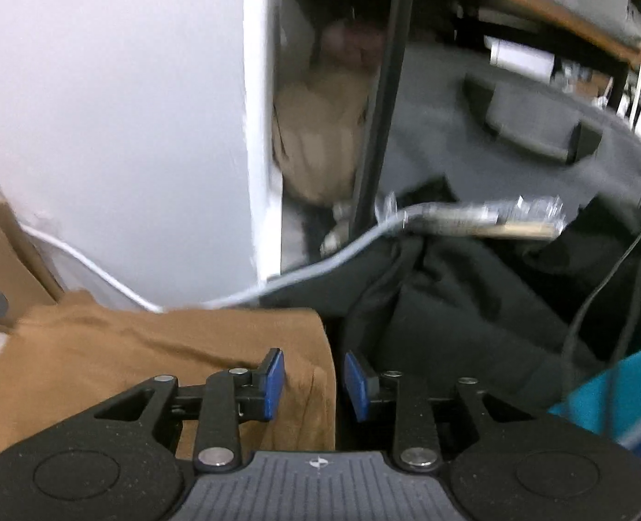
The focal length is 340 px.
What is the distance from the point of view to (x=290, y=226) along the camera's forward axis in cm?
51.1

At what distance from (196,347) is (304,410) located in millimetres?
80

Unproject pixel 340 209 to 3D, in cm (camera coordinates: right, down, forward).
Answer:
(3.0, -7.6, 50.8)

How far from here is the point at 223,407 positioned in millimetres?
72

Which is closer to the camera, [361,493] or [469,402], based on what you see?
[361,493]

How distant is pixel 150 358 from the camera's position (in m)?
0.20

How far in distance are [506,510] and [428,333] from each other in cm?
20.1

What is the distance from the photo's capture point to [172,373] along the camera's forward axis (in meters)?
0.20

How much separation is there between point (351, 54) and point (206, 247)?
16.61 inches

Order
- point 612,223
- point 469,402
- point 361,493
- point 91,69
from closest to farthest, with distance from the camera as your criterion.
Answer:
point 361,493 < point 469,402 < point 91,69 < point 612,223

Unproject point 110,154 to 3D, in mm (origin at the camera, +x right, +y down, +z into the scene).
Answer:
(-146, -76, 201)

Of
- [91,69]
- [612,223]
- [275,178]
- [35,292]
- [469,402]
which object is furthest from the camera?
[275,178]

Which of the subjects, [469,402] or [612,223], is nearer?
[469,402]

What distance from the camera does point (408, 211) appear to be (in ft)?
1.28

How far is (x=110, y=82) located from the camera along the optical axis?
168mm

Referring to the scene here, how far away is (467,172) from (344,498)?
398 mm

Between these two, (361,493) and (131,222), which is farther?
(131,222)

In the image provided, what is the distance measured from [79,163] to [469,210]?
1.200 ft

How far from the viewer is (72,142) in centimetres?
18.8

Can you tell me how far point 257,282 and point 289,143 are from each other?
0.26 meters

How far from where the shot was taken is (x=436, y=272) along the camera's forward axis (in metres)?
0.28

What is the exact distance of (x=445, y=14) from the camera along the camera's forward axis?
1.290 feet

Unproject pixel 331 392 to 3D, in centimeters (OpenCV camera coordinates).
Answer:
(0.6, 8.2, 20.4)
